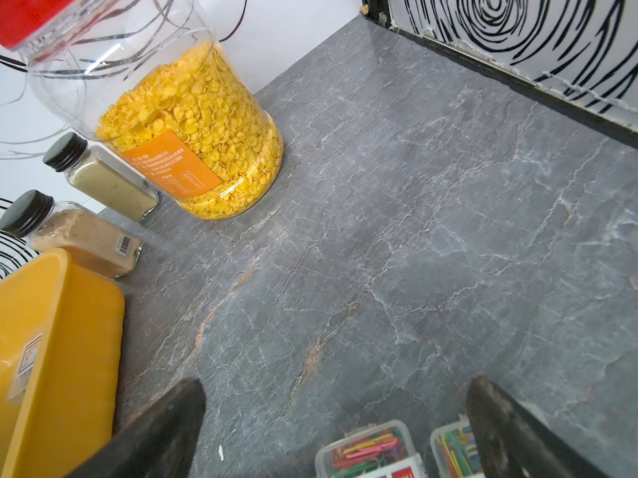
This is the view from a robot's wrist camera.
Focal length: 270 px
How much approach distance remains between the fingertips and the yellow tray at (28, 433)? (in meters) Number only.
0.033
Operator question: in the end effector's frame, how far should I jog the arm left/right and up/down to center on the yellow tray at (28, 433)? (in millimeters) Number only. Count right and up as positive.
(-188, -86)
